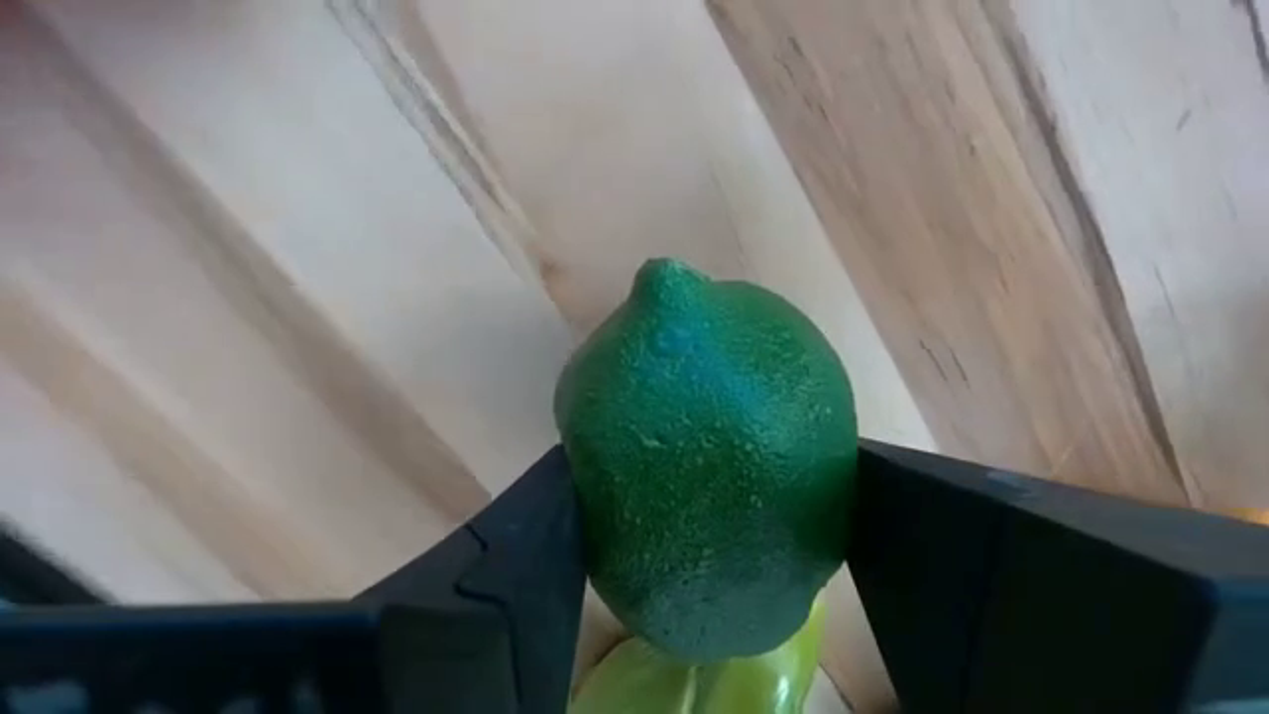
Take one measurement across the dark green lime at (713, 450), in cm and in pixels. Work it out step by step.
Physical span: about 5.9 cm
Edge pixels: (673, 261), (757, 653)
Span in pixels = sqrt((757 - 673)^2 + (653 - 261)^2) = 401 px
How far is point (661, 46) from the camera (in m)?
0.106
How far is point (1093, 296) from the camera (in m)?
0.127
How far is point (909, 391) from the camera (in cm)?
13.5
